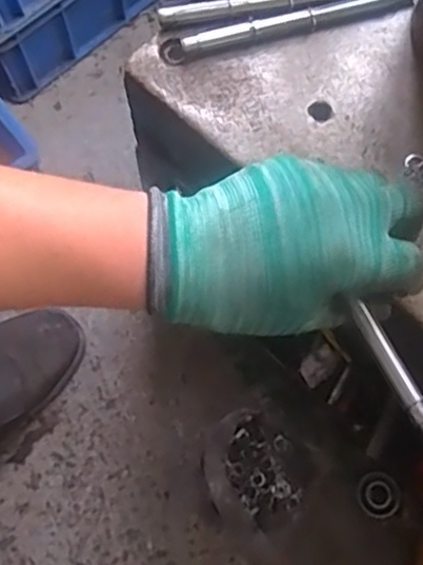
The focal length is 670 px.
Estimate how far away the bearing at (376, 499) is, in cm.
74.0
